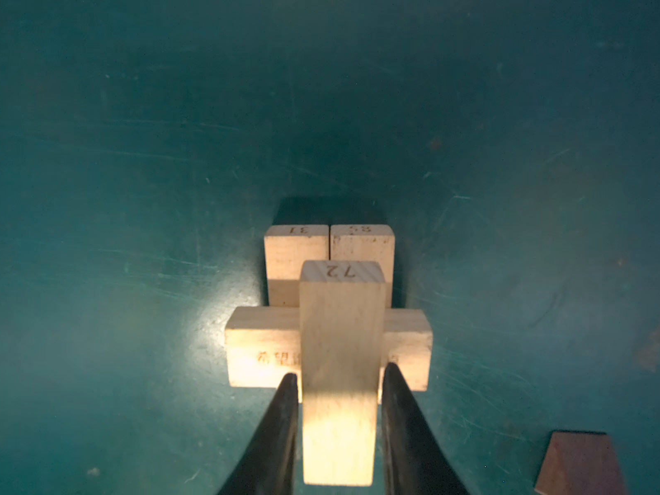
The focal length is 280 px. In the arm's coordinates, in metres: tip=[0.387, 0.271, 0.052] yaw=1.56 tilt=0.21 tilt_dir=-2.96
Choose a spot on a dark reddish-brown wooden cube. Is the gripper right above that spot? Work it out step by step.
Dark reddish-brown wooden cube: pixel (579, 465)
Where the gripper would land: (323, 385)
Offset right in the picture ≈ 0.127 m
Offset up in the picture ≈ -0.072 m
Picture right, in the arm's axes = (cos(yaw), sin(yaw)) = (cos(1.56), sin(1.56)) = (0.011, 1.000)
Picture up, in the arm's axes = (-sin(yaw), cos(yaw)) = (-1.000, 0.011)
Move = offset right × picture right + offset up × picture up = 0.127 × (0.011, 1.000) + (-0.072) × (-1.000, 0.011) = (0.073, 0.126) m
Goal = tip + move = (0.387, 0.271) + (0.073, 0.126) = (0.460, 0.397) m
Distance to move = √(0.073² + 0.126²) = 0.146 m
Lined up (within 0.02 m)? 0.146 ≥ 0.02, so no
